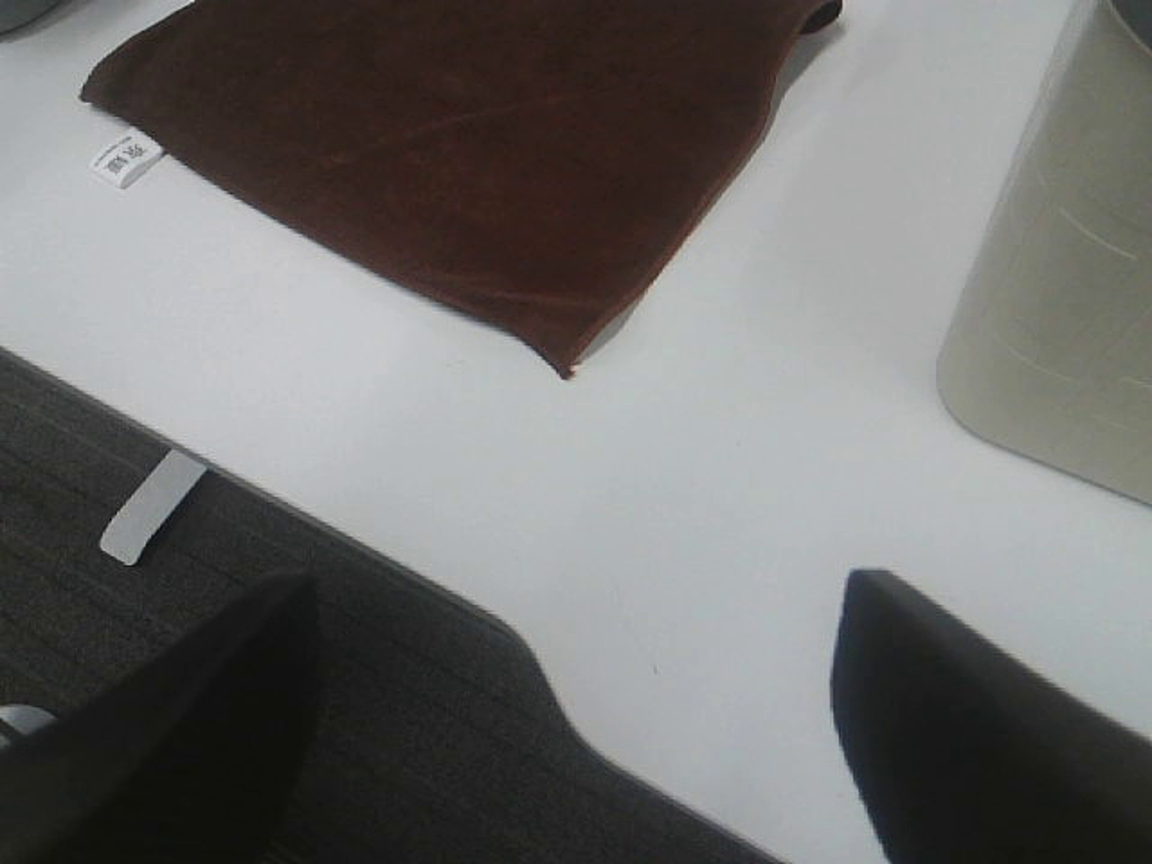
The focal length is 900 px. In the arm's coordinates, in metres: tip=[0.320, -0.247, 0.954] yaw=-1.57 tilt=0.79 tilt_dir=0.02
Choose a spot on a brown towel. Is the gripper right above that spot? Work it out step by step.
Brown towel: at (513, 157)
Spot straight below the gripper: (571, 747)
Offset right in the image: about -0.030 m
Offset up in the image: about 0.279 m
Image right, in the arm's axes = (cos(yaw), sin(yaw)) = (cos(-1.57), sin(-1.57)) = (0.001, -1.000)
Image up, in the arm's axes = (-sin(yaw), cos(yaw)) = (1.000, 0.001)
Move = offset right * image right + offset up * image up = -0.030 * (0.001, -1.000) + 0.279 * (1.000, 0.001) = (0.279, 0.030) m
Target = tip + move = (0.320, -0.247) + (0.279, 0.030) = (0.599, -0.217) m
Distance to move = sqrt(0.279^2 + 0.030^2) = 0.281 m
Lined up (within 0.02 m)? 0.281 >= 0.02, so no
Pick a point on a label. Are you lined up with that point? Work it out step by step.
Label: at (121, 162)
Spot straight below the gripper: (571, 747)
Offset right in the image: about -0.229 m
Offset up in the image: about 0.280 m
Image right, in the arm's axes = (cos(yaw), sin(yaw)) = (cos(-1.57), sin(-1.57)) = (0.001, -1.000)
Image up, in the arm's axes = (-sin(yaw), cos(yaw)) = (1.000, 0.001)
Move = offset right * image right + offset up * image up = -0.229 * (0.001, -1.000) + 0.280 * (1.000, 0.001) = (0.280, 0.229) m
Target = tip + move = (0.320, -0.247) + (0.280, 0.229) = (0.600, -0.018) m
Distance to move = sqrt(0.280^2 + 0.229^2) = 0.362 m
Lined up (within 0.02 m)? 0.362 >= 0.02, so no
